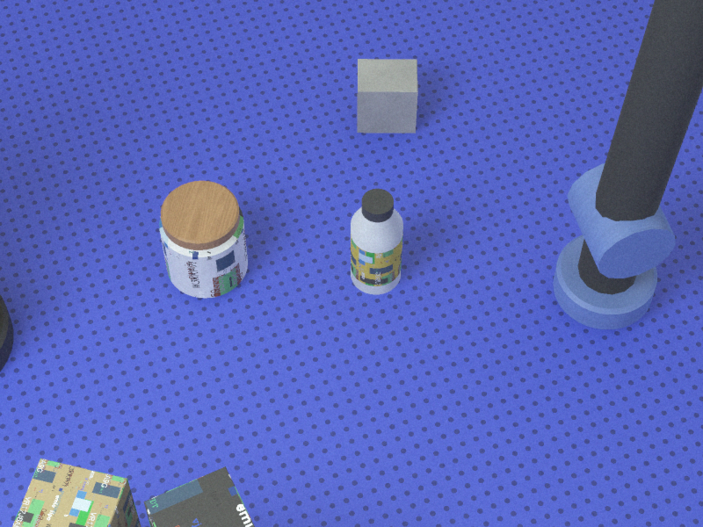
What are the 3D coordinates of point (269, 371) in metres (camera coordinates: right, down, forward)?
(-0.078, 0.103, 1.379)

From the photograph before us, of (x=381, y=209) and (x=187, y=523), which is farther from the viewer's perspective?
(x=381, y=209)

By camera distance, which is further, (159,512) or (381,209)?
(381,209)

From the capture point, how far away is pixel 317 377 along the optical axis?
4.513 ft

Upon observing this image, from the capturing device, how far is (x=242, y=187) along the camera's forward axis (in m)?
1.50

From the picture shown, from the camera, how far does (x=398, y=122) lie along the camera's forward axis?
1530 mm

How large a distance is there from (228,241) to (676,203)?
0.47 metres

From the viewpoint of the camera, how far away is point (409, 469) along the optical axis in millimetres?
1321

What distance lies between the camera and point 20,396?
1.36 m

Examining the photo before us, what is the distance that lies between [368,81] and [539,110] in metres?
0.20

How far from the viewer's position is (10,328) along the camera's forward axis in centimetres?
138.0

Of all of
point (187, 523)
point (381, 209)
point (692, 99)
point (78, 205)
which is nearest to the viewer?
point (187, 523)

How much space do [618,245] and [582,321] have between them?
0.13 meters

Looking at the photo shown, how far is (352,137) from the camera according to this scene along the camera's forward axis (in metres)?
1.54

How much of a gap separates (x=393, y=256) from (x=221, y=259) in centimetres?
16.3

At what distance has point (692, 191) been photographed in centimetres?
150.2

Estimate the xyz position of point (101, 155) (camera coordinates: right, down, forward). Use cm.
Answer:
(-26.4, -11.4, 152.8)

